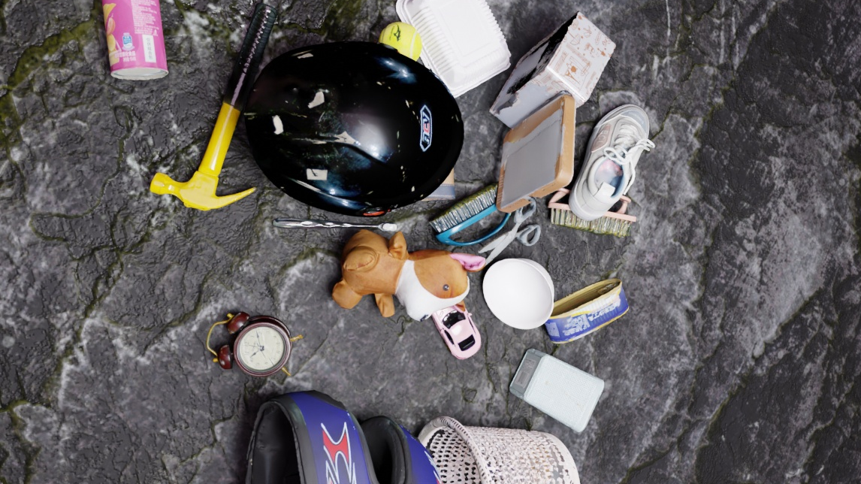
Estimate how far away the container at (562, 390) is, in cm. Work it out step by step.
Edge pixels: (516, 371), (594, 408)
Actual span across the line of sight ~ 13.8 cm
Span in the image = sqrt((594 - 516)**2 + (408 - 371)**2) = 86 px
Focal length ~ 690 px
Distance from the camera = focal length * actual span / span in the image = 690 * 13.8 / 86 = 110.7 cm
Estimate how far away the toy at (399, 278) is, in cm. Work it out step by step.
Edge pixels: (341, 263), (469, 290)
Actual span across the line of sight ~ 18.6 cm
Span in the image = sqrt((469 - 341)**2 + (290 - 263)**2) = 131 px
Distance from the camera = focal length * actual span / span in the image = 690 * 18.6 / 131 = 98.0 cm
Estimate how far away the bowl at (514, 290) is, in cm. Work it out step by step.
Edge pixels: (482, 292), (554, 292)
Actual span across the line of sight ~ 11.2 cm
Span in the image = 554 - 482 = 72 px
Distance from the camera = focal length * actual span / span in the image = 690 * 11.2 / 72 = 107.3 cm
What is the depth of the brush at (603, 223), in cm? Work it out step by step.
Edge pixels: (547, 207), (636, 218)
Actual span across the line of sight ~ 14.6 cm
Span in the image = sqrt((636 - 547)**2 + (218 - 207)**2) = 90 px
Distance from the camera = focal length * actual span / span in the image = 690 * 14.6 / 90 = 111.9 cm
